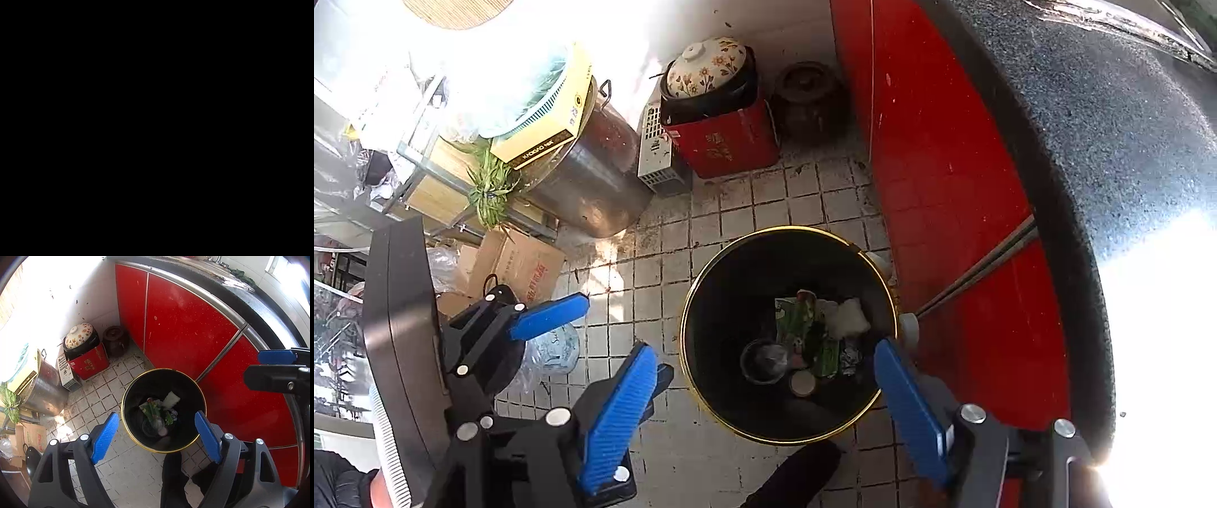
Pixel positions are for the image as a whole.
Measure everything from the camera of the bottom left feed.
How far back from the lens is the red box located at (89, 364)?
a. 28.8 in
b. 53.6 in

a

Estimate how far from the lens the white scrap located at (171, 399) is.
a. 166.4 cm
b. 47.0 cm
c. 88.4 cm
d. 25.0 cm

b

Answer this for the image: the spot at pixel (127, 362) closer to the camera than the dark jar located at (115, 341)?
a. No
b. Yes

a

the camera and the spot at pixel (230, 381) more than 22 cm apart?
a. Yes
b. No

a

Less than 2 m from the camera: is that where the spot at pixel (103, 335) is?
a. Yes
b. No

a

